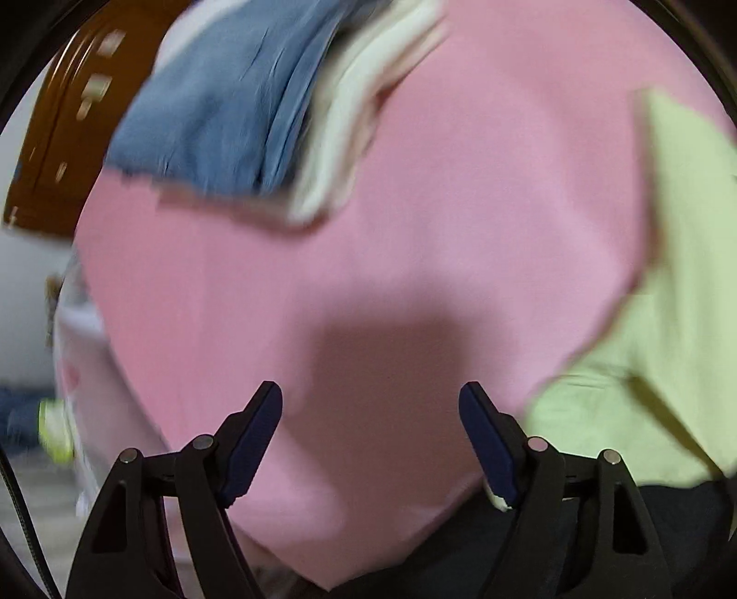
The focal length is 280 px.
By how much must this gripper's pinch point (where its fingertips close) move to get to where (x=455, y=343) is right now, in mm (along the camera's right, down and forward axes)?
(50, -18, 24)

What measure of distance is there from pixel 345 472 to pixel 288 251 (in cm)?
16.6

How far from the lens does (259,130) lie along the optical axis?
0.131 metres

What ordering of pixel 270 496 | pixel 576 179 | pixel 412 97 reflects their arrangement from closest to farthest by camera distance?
pixel 576 179 < pixel 412 97 < pixel 270 496

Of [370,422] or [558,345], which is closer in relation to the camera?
[558,345]

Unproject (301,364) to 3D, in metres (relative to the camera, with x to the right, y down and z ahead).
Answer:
(-0.046, 0.037, 0.198)

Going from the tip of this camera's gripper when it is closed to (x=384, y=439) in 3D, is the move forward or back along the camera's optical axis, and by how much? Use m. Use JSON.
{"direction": "forward", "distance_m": 0.039}

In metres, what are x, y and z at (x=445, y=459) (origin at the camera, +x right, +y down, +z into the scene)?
(0.048, 0.089, 0.153)

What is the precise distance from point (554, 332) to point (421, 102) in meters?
0.169

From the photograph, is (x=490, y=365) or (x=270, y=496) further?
(x=270, y=496)

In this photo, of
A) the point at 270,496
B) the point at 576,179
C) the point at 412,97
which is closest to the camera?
the point at 576,179

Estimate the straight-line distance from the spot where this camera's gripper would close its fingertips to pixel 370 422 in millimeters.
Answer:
57

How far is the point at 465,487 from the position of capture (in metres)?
0.146

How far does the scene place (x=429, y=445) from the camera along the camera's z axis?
15.8 cm

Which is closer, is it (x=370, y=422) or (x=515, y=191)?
(x=515, y=191)

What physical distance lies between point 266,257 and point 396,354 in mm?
127

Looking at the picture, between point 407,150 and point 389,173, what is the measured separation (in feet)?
0.065

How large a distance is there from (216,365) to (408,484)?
19.4cm

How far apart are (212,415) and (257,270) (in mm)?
151

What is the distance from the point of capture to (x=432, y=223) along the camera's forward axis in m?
0.155

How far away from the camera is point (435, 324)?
0.160 m

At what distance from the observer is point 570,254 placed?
0.402 feet

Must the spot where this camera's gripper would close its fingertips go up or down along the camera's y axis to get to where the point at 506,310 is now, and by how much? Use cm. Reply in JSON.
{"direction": "up", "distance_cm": 3.6}

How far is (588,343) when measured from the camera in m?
0.120

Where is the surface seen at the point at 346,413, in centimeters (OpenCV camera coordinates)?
(-1.3, 6.7, 18.1)

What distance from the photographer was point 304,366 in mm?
197

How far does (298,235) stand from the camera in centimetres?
20.1
